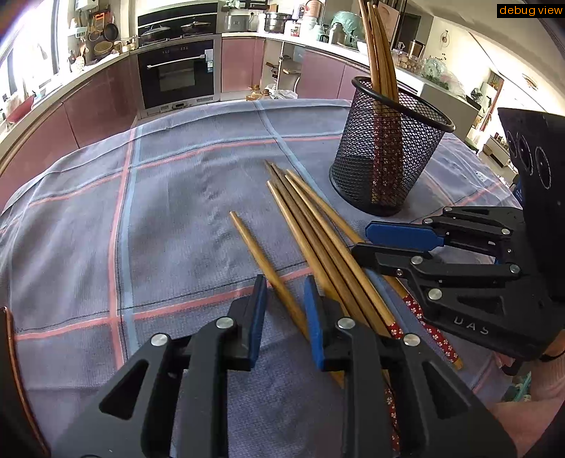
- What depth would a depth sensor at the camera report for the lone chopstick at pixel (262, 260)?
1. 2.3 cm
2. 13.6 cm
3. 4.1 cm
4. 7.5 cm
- 2
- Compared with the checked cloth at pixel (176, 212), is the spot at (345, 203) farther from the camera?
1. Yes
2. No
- 1
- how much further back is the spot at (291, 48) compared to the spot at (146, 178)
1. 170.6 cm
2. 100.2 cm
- 2
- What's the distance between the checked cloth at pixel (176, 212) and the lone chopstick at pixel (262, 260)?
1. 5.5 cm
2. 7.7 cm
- 2
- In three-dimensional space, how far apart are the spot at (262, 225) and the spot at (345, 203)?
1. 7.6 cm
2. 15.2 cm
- 1
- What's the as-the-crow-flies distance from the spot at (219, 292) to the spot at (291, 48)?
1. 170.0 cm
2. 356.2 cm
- 1
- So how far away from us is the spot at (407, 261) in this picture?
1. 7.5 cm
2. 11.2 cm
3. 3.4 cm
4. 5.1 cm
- 2
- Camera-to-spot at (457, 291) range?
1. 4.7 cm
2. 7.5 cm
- 2
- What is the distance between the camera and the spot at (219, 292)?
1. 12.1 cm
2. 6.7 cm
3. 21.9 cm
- 1
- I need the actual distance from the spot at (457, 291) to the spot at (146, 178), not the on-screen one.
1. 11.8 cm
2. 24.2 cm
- 2
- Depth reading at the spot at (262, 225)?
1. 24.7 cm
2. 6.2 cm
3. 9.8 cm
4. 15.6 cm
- 4
